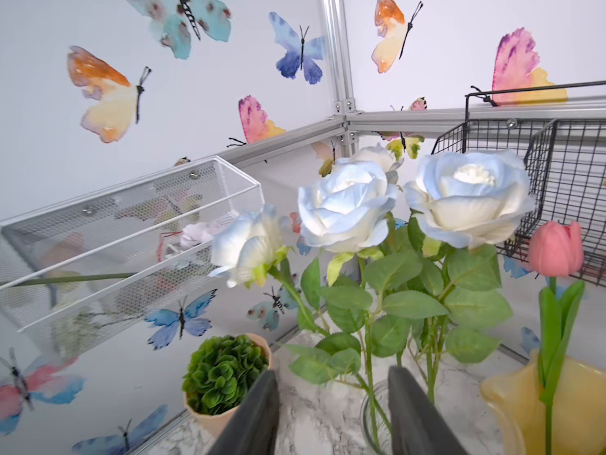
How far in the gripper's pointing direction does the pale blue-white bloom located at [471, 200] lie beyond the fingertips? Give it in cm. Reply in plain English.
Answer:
The approach depth from the fingertips to the pale blue-white bloom located at [471, 200] is about 9.7 cm.
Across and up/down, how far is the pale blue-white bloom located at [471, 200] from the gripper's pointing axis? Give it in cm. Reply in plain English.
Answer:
Aligning the claw with the pale blue-white bloom located at [471, 200] in the gripper's own frame takes 8.9 cm right and 2.9 cm up.
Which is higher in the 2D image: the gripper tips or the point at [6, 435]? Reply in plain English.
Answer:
The gripper tips are higher in the 2D image.
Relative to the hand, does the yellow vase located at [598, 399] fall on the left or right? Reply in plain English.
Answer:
From the hand's current position, the yellow vase located at [598, 399] is to the right.
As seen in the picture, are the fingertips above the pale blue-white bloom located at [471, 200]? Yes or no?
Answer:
No.
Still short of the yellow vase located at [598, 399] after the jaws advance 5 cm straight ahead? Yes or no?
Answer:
Yes.
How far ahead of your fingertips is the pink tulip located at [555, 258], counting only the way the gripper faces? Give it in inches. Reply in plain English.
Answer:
Counting only the direction the gripper points, the pink tulip located at [555, 258] is ahead of the jaw tips by 4.9 in.
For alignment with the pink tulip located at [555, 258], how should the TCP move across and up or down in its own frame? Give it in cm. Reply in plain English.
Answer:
The alignment correction needed for the pink tulip located at [555, 258] in the gripper's own frame is 18.3 cm right and 2.7 cm down.
